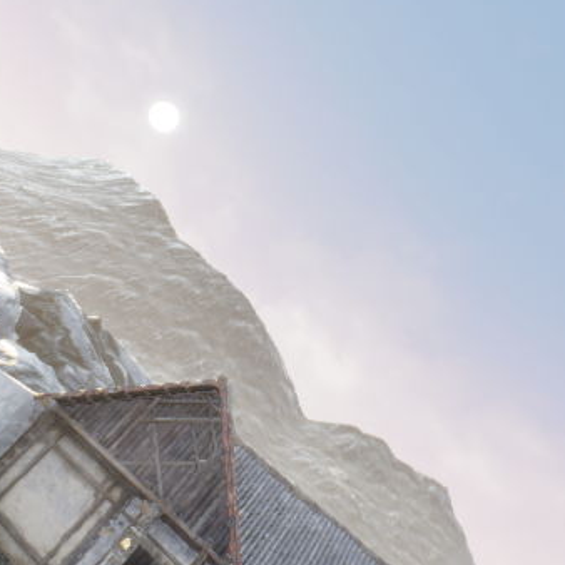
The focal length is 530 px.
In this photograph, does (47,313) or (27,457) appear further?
(47,313)

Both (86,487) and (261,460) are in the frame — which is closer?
(86,487)

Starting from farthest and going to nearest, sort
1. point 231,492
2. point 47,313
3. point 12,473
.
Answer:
1. point 47,313
2. point 12,473
3. point 231,492

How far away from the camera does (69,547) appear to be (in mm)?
12006

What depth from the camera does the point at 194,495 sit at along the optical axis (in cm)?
1230

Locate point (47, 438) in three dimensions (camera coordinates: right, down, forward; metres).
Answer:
(-5.56, 3.71, 12.91)

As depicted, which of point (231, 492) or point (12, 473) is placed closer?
point (231, 492)

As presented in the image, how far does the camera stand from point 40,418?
13122mm

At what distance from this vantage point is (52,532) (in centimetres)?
1211

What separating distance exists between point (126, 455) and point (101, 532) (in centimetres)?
179

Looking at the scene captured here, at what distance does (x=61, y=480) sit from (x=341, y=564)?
32.2ft

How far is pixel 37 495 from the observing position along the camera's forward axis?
40.7ft

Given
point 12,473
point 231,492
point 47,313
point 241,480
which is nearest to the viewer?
point 231,492

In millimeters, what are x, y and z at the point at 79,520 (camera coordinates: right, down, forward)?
(-4552, 5355, 12236)

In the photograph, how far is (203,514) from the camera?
1219 cm

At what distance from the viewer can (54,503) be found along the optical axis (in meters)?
12.4

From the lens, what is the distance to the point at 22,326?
96.8 ft

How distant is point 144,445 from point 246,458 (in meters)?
7.34

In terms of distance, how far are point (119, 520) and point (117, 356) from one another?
2230 cm

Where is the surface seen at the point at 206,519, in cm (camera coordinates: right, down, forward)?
(-169, 530, 1211)

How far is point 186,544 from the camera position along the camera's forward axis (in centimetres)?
1215

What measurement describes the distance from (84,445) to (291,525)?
8.28m

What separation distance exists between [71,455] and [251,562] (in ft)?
22.5
